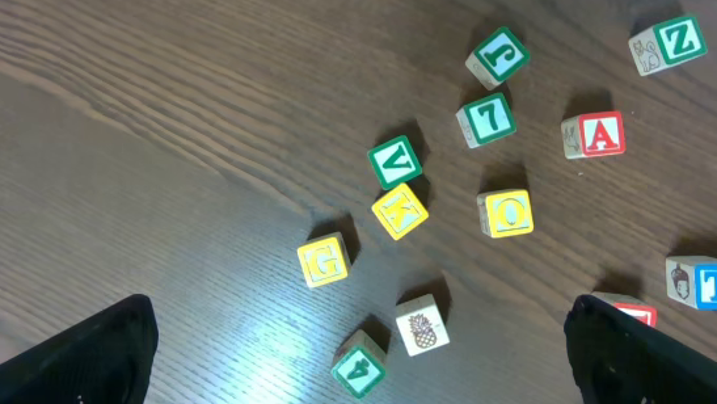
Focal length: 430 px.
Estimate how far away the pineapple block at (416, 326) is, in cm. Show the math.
Physical size: about 3.1 cm
Edges: (398, 333), (440, 317)
Size in pixels = sqrt((440 - 398)^2 + (333 - 317)^2) = 45 px
Depth = focal length * physical size / size in pixels = 430 * 3.1 / 45 = 29.6 cm
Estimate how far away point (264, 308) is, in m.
0.335
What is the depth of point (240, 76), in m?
0.341
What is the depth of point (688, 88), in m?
0.318
